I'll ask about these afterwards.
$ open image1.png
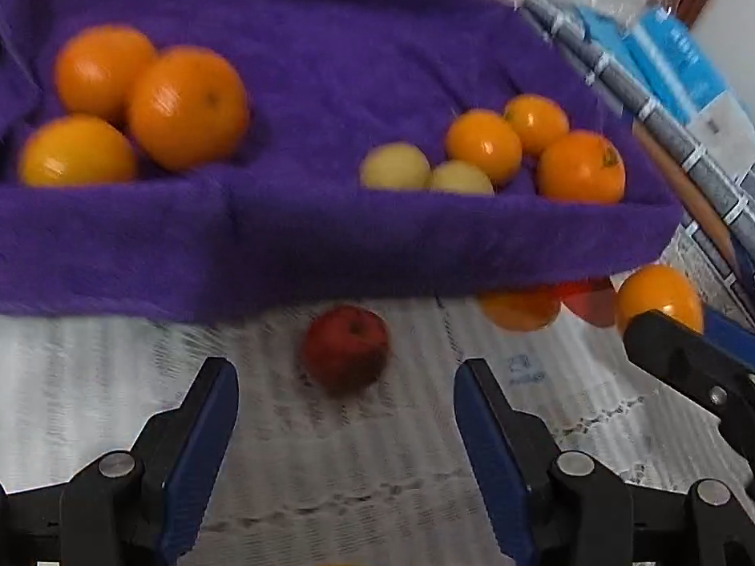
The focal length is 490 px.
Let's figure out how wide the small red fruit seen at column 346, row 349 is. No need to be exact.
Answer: 24 mm.
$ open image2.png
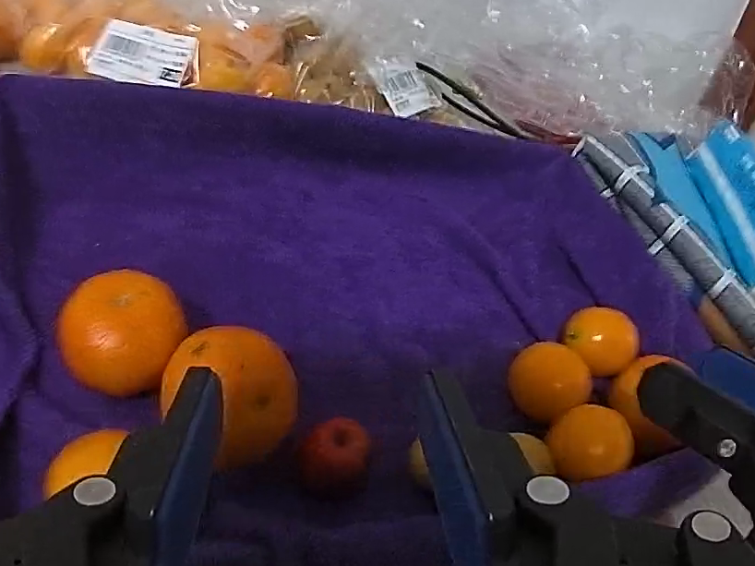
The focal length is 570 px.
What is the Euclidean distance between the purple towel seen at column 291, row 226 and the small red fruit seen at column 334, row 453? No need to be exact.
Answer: 120 mm.
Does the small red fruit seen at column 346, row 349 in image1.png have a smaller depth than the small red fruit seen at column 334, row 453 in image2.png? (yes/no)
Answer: Yes.
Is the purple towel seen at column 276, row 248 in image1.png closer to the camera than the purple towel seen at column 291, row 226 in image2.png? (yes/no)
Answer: Yes.
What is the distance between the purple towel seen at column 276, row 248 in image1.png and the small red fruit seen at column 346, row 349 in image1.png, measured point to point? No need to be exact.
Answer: 32 mm.
